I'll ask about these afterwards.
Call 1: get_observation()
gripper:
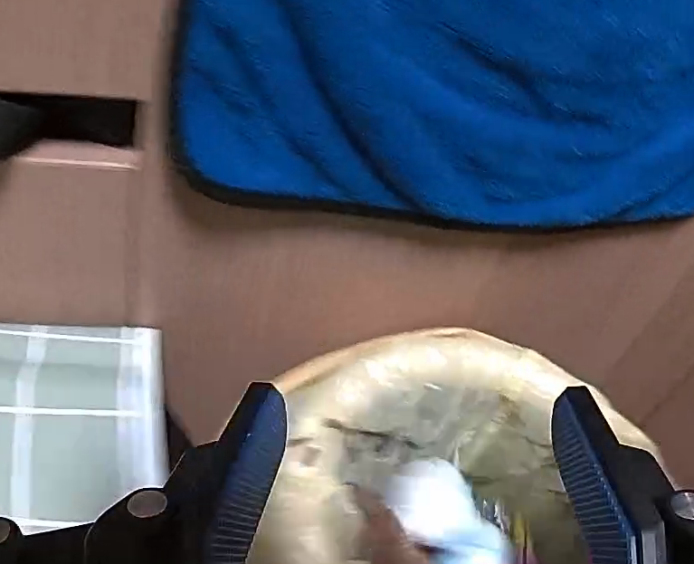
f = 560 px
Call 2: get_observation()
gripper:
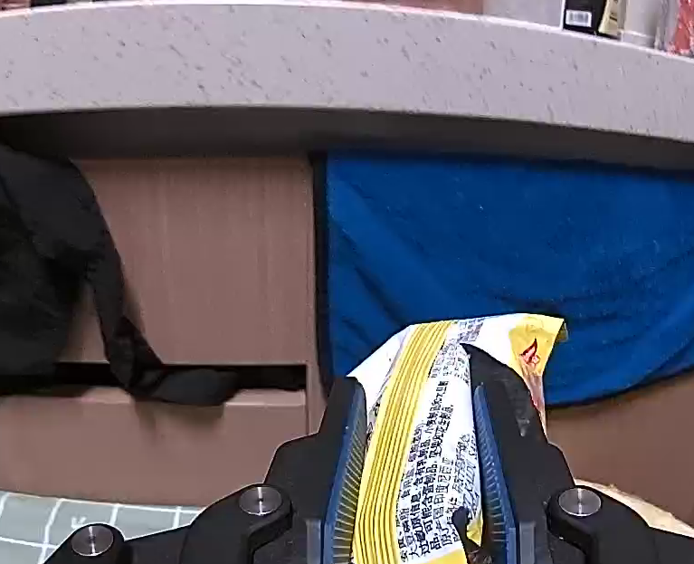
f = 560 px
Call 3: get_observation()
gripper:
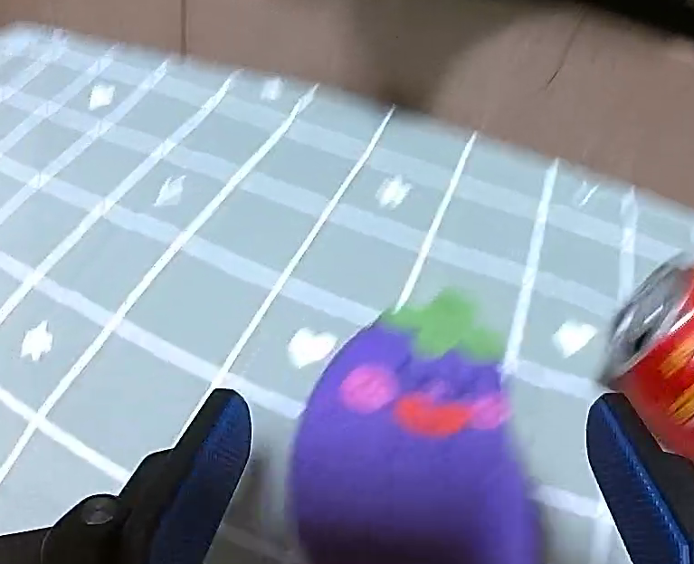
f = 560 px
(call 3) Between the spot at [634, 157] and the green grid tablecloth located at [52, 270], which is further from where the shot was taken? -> Given the green grid tablecloth located at [52, 270] and the spot at [634, 157], the farther one from the lens is the spot at [634, 157].
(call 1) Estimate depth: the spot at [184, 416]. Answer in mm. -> The distance from the camera to the spot at [184, 416] is 335 millimetres.
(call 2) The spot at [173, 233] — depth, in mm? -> From the lens, the spot at [173, 233] is about 304 millimetres away.
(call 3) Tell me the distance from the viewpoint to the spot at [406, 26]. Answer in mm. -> The range from the camera to the spot at [406, 26] is 279 millimetres.
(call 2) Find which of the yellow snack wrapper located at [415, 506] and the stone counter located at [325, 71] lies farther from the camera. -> Checking the yellow snack wrapper located at [415, 506] against the stone counter located at [325, 71], the farther from the camera turns out to be the stone counter.
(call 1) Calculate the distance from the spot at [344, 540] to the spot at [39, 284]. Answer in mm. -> Between the spot at [344, 540] and the spot at [39, 284], the distance is 181 millimetres.
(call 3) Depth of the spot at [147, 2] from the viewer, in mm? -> The depth of the spot at [147, 2] is 320 millimetres.
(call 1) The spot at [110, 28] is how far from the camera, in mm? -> The spot at [110, 28] appears at a camera distance of 174 millimetres.
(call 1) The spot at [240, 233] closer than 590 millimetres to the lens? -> yes
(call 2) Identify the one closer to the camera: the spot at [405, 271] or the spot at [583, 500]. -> Comparing the spot at [405, 271] and the spot at [583, 500], the smaller distance from the camera belongs to the spot at [583, 500].
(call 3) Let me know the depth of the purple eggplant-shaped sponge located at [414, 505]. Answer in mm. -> Measured from the camera, the purple eggplant-shaped sponge located at [414, 505] is 134 millimetres away.
